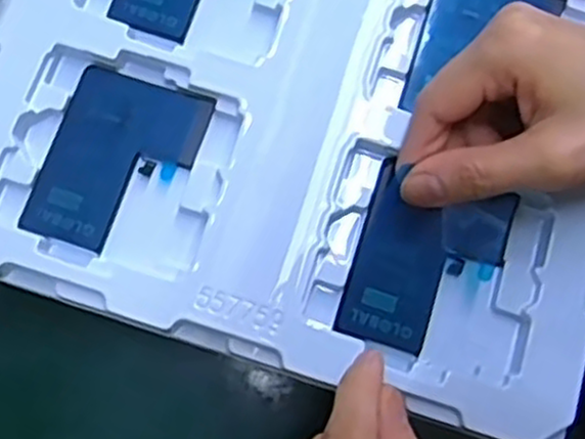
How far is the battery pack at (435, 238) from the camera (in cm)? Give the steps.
Endpoints: (393, 162), (341, 334)
Real size ≈ 7.7 cm
Size in the image = √((393 − 341)² + (334 − 162)²) = 180 px
Focal length ≈ 750 px
Distance = focal length × real size / size in the image = 750 × 7.7 / 180 = 32.1 cm
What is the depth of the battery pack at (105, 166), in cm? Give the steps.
Endpoints: (149, 83), (84, 248)
Real size ≈ 7.8 cm
Size in the image = √((149 − 84)² + (248 − 83)²) = 177 px
Distance = focal length × real size / size in the image = 750 × 7.8 / 177 = 33.1 cm
